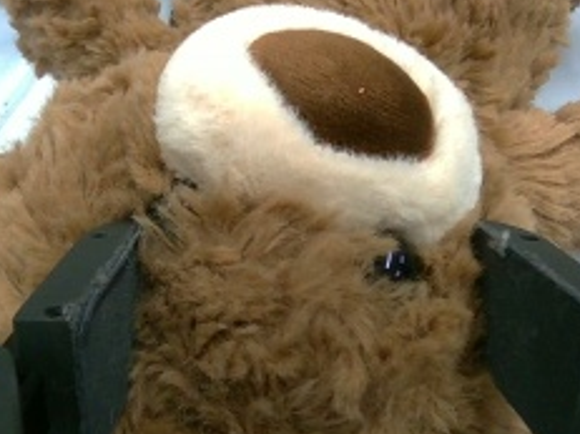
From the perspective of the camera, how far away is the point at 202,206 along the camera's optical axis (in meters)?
0.091

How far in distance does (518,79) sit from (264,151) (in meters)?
0.101

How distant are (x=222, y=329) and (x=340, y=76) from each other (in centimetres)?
4.8

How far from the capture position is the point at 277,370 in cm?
8.5

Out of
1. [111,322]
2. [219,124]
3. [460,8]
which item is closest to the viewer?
[111,322]

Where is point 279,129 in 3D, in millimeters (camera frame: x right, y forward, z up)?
(-2, 96, 15)

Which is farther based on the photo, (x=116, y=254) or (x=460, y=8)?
(x=460, y=8)

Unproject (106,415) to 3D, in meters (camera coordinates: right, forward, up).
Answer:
(-0.026, 0.075, -0.028)

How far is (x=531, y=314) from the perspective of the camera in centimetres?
8.4

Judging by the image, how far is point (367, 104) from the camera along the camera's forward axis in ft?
0.309

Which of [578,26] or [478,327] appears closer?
[478,327]

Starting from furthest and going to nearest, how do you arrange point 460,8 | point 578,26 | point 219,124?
point 578,26 > point 460,8 > point 219,124

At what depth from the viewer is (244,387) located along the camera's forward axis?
85mm

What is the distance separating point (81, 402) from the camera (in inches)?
2.57

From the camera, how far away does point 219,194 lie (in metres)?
0.091

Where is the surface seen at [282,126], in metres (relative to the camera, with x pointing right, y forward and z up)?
(-0.001, 0.095, 0.016)

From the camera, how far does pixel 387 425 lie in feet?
0.289

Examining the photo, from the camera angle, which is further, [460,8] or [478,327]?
[460,8]

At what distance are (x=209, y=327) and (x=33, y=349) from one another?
0.029 m

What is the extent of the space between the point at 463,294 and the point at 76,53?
136 mm

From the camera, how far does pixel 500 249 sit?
0.305 ft
